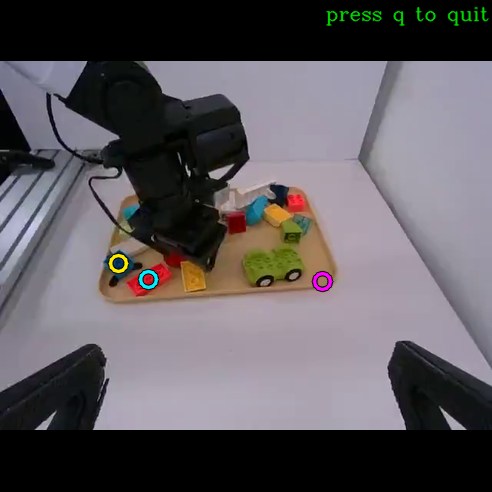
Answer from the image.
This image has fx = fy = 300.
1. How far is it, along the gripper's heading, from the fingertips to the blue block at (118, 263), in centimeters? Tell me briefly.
Looks like 34.4 cm.
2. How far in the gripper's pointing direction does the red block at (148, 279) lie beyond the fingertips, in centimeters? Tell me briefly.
32.9 cm from the fingertips.
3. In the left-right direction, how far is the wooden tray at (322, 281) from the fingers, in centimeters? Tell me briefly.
12.0 cm right, more or less.
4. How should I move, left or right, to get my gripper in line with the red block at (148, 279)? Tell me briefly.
Hmm, left.
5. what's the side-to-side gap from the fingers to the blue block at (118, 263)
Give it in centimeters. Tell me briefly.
Just about 20.4 cm left.
